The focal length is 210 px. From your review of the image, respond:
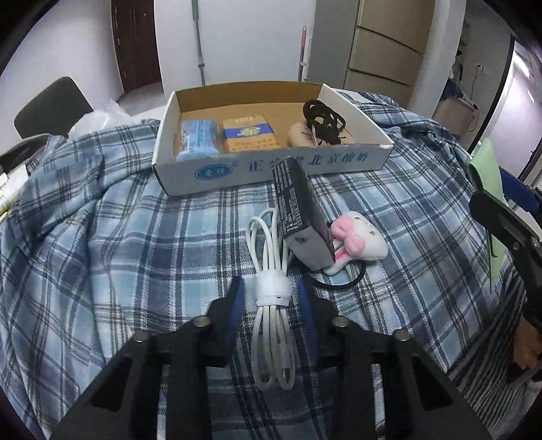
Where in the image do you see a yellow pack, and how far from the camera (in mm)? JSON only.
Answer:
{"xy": [249, 134], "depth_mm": 199}

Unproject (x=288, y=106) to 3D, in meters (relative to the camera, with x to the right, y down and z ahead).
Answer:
(0.028, -0.192, 0.286)

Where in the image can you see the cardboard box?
(268, 165)

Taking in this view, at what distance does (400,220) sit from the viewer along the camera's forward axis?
0.579 ft

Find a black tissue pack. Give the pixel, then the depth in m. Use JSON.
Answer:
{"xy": [298, 210], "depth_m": 0.109}

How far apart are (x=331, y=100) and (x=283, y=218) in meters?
0.268

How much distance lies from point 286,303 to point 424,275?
0.427 feet

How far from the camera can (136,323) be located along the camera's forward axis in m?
0.098

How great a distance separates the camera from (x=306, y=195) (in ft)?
0.383

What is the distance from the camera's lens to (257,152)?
0.509 ft

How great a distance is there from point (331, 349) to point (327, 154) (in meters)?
0.160

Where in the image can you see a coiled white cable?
(271, 325)

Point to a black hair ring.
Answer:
(342,286)

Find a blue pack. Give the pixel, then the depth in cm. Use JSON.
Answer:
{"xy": [198, 139], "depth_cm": 17.4}

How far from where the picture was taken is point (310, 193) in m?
0.121

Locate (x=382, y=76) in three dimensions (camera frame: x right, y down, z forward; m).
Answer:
(0.592, -0.803, 0.756)

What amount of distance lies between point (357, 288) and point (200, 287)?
110mm

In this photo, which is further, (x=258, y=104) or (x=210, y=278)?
(x=258, y=104)

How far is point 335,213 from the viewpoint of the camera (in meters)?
0.172

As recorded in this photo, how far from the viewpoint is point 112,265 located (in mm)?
118

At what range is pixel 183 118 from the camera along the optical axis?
9.77 inches

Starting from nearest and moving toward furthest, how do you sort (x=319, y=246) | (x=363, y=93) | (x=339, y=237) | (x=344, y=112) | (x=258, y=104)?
(x=319, y=246) → (x=339, y=237) → (x=344, y=112) → (x=258, y=104) → (x=363, y=93)

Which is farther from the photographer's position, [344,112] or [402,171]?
[344,112]
